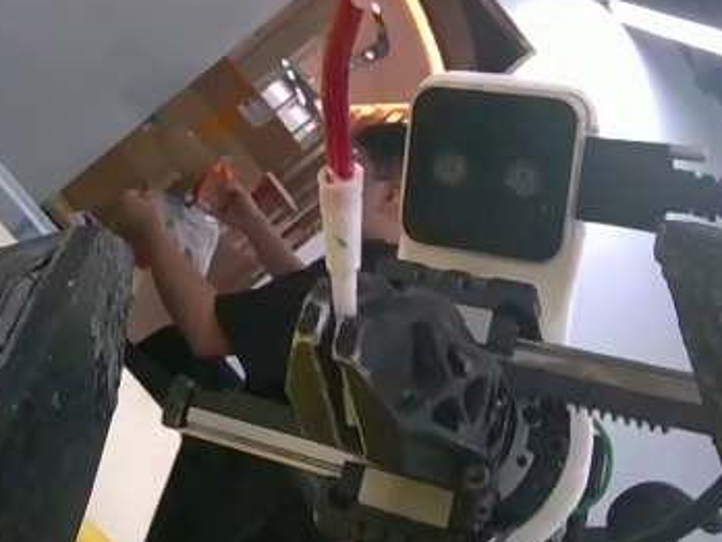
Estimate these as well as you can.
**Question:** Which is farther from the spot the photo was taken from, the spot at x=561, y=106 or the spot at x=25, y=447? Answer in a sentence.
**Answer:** The spot at x=561, y=106, it's more distant.

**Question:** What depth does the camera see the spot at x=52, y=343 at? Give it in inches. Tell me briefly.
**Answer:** 2.8 in, roughly.

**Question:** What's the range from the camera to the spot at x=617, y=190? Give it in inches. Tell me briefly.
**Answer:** Somewhere near 8.0 in.

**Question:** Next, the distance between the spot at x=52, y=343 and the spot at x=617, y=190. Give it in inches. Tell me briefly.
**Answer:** Looks like 6.4 in.

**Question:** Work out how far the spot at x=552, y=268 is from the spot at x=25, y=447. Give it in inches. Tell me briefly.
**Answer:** Looks like 6.3 in.

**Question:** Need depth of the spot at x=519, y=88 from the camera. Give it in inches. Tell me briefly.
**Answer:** 7.8 in from the camera.

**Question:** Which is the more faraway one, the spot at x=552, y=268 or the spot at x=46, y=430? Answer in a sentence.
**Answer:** It would be the spot at x=552, y=268.

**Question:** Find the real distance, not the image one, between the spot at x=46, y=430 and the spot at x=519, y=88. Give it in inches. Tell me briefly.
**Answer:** Straight line: 6.1 in.

